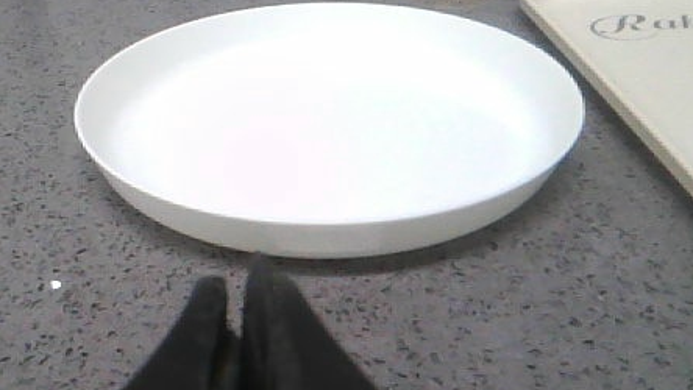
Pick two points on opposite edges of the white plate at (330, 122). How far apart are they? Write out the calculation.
Actual size ~ 16.9 cm
Edge pixels: (77, 131), (581, 131)
Size in the image = 581 - 77 = 504 px
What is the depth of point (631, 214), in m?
0.243
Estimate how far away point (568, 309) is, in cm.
20.6
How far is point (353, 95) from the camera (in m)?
0.326
